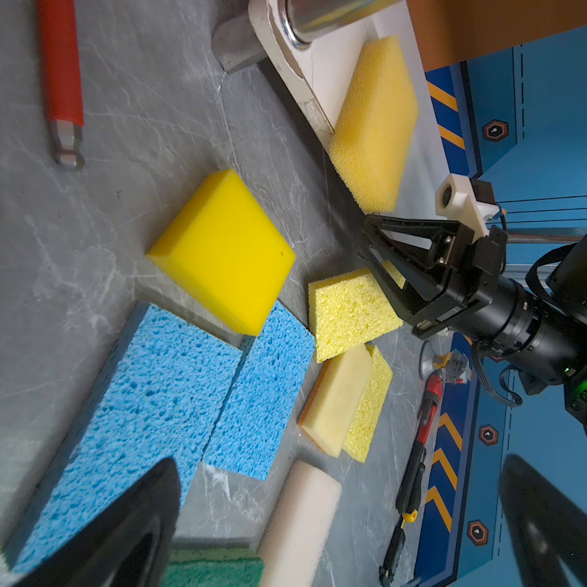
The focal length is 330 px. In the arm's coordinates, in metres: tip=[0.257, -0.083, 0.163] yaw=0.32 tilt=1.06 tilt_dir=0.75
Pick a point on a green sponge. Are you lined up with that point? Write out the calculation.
Green sponge: pixel (214, 567)
Where the gripper would land if lowered vertically: (97, 380)
Gap right in the picture ≈ 0.058 m
Gap up in the picture ≈ -0.142 m
Picture right, in the arm's axes = (cos(yaw), sin(yaw)) = (cos(0.32), sin(0.32)) = (0.949, 0.315)
Picture up, in the arm's axes = (-sin(yaw), cos(yaw)) = (-0.315, 0.949)
Move = gap right × picture right + gap up × picture up = 0.058 × (0.949, 0.315) + (-0.142) × (-0.315, 0.949) = (0.100, -0.116) m
Target = tip + move = (0.257, -0.083) + (0.100, -0.116) = (0.357, -0.199) m
Distance to move = √(0.100² + (-0.116)²) = 0.153 m
Lined up (within 0.02 m)? 0.153 ≥ 0.02, so no
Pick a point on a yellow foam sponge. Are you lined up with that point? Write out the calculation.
Yellow foam sponge: pixel (220, 249)
Where the gripper would land if lowered vertically: (97, 380)
Gap right in the picture ≈ 0.063 m
Gap up in the picture ≈ 0.062 m
Picture right, in the arm's axes = (cos(yaw), sin(yaw)) = (cos(0.32), sin(0.32)) = (0.949, 0.315)
Picture up, in the arm's axes = (-sin(yaw), cos(yaw)) = (-0.315, 0.949)
Move = gap right × picture right + gap up × picture up = 0.063 × (0.949, 0.315) + 0.062 × (-0.315, 0.949) = (0.040, 0.079) m
Target = tip + move = (0.257, -0.083) + (0.040, 0.079) = (0.297, -0.004) m
Distance to move = √(0.040² + 0.079²) = 0.089 m
Lined up (within 0.02 m)? 0.089 ≥ 0.02, so no
